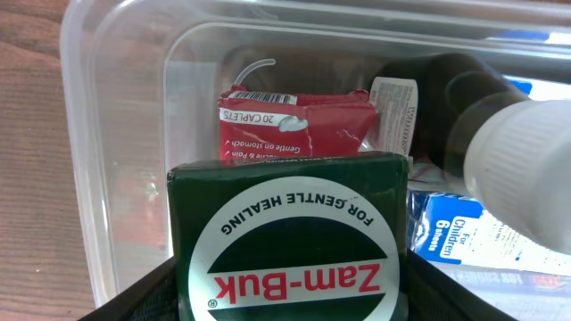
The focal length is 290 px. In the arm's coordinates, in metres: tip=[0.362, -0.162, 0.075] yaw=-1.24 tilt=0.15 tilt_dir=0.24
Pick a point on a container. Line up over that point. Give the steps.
Container: pixel (157, 54)
Spot straight below the gripper: (284, 263)
Gap right in the picture ~ -0.069 m
Gap up in the picture ~ 0.068 m
Picture right, in the arm's axes = (cos(yaw), sin(yaw)) = (cos(-1.24), sin(-1.24)) = (0.325, -0.946)
Picture up, in the arm's axes = (-sin(yaw), cos(yaw)) = (0.946, 0.325)
Move = gap right * picture right + gap up * picture up = -0.069 * (0.325, -0.946) + 0.068 * (0.946, 0.325) = (0.042, 0.087) m
Target = tip + move = (0.362, -0.162) + (0.042, 0.087) = (0.404, -0.075) m
Length of the move = sqrt(0.042**2 + 0.087**2) = 0.097 m
Lined up before the move (within 0.02 m)? 0.097 >= 0.02, so no
